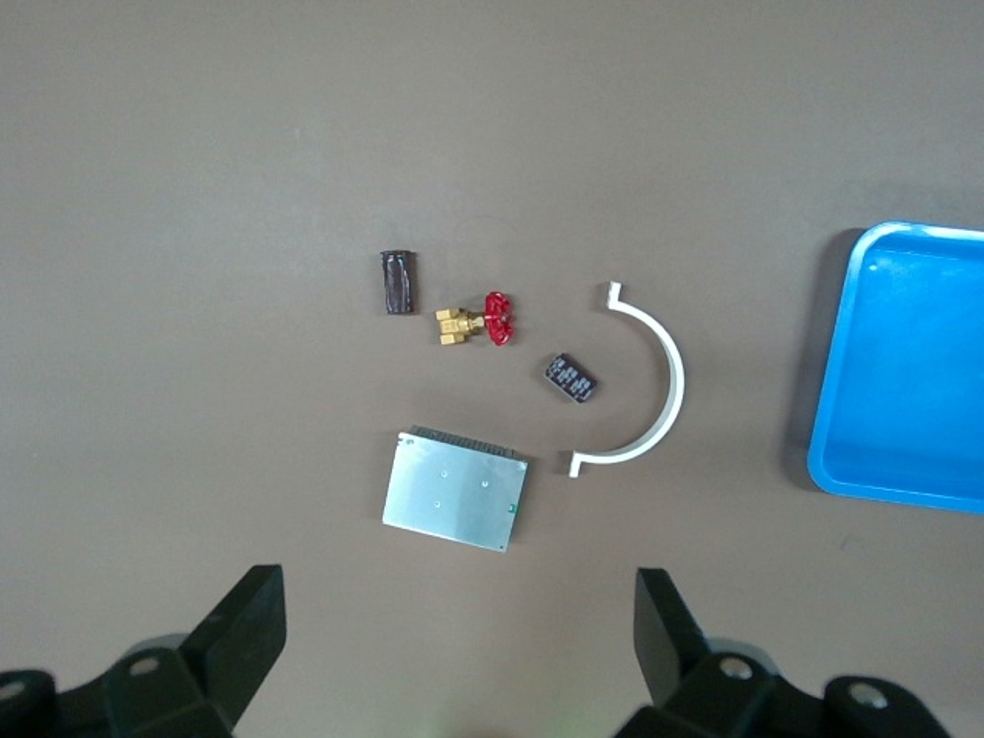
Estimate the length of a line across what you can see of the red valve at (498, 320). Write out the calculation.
True span: about 4.9 cm
Edges: (496, 292), (500, 344)
Span in the image = sqrt((500 - 496)^2 + (344 - 292)^2) = 52 px
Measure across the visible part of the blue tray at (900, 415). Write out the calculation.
True span: about 26.5 cm
Edges: (896, 223), (896, 501)
Span in the image = 501 - 223 = 278 px
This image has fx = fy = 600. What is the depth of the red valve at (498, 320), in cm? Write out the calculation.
Depth = focal length * true span / span in the image = 600 * 4.9 / 52 = 56.5 cm
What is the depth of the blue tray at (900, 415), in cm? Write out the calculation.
Depth = focal length * true span / span in the image = 600 * 26.5 / 278 = 57.2 cm
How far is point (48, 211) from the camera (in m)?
0.611
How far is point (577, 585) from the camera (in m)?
0.642
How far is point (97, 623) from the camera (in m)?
0.681
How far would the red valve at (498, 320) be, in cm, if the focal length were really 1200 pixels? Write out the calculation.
Depth = focal length * true span / span in the image = 1200 * 4.9 / 52 = 113.1 cm
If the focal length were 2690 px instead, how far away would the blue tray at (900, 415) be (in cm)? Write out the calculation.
Depth = focal length * true span / span in the image = 2690 * 26.5 / 278 = 256.4 cm
